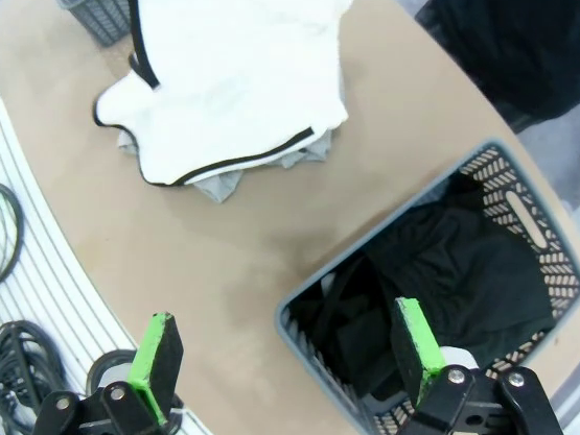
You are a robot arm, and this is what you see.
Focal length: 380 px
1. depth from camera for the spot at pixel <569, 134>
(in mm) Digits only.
1428
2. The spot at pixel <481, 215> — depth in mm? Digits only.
380
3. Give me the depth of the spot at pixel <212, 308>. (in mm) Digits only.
455
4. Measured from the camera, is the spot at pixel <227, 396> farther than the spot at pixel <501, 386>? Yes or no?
Yes
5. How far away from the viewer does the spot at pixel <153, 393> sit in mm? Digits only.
97
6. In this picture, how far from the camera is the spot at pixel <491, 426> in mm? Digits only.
83
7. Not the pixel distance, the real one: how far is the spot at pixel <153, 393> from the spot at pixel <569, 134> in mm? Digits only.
1958
